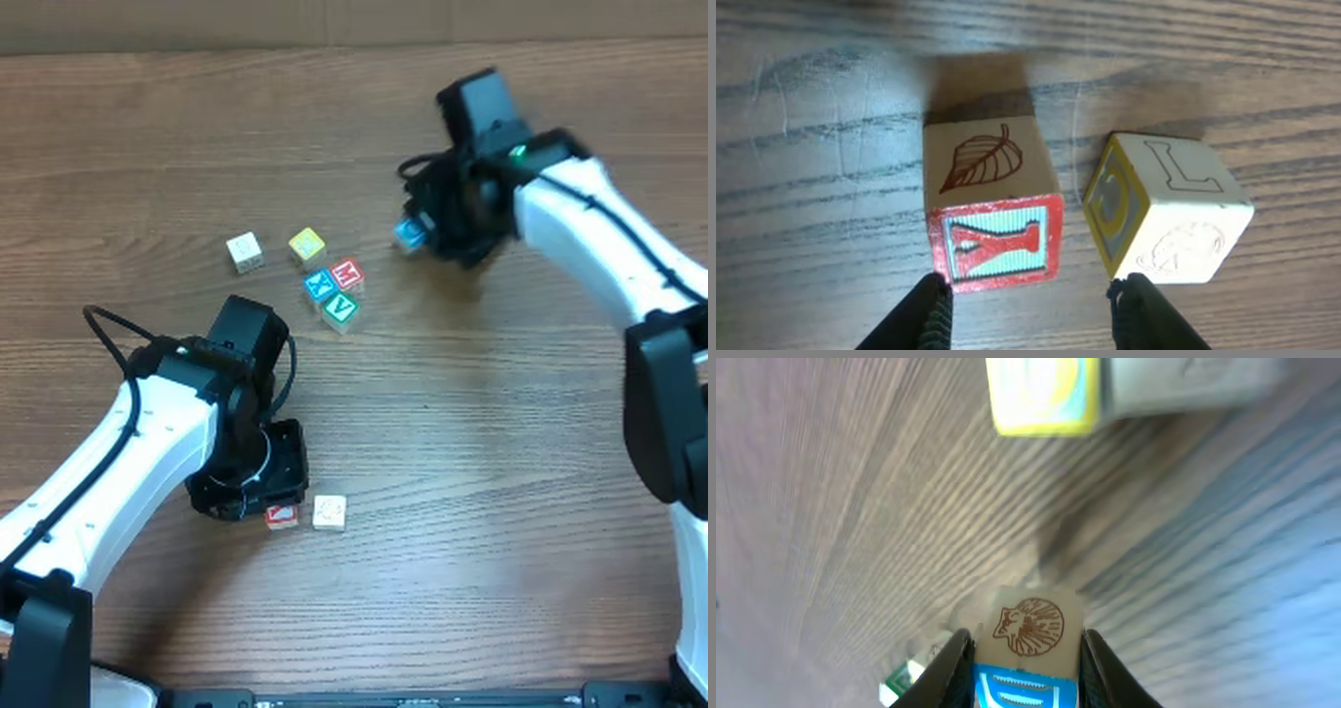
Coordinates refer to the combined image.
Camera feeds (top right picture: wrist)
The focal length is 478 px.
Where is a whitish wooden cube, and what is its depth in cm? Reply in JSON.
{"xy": [1174, 218], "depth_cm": 11.4}
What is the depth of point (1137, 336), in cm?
7.7
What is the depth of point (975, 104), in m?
0.12
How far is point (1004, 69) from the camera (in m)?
0.12
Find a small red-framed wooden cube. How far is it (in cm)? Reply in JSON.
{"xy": [995, 218], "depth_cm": 10.2}
